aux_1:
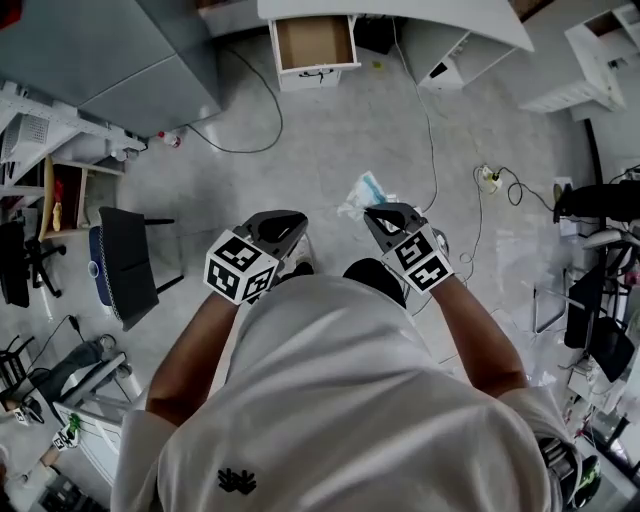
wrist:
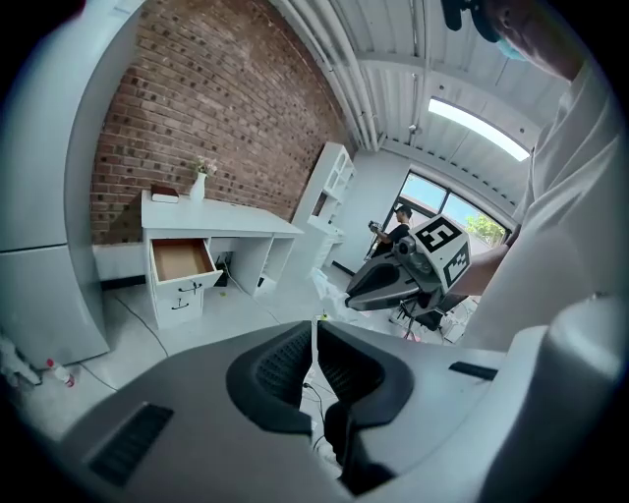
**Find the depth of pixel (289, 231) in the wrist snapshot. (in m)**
1.45 m

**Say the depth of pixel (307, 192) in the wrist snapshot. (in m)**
2.28 m

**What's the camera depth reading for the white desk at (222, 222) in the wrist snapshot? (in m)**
0.87 m

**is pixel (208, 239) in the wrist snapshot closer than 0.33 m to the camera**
No

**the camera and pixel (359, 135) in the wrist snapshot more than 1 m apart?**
Yes

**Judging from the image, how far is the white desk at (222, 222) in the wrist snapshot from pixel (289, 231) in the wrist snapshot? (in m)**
0.68 m

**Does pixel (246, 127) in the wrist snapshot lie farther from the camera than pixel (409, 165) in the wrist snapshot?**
No

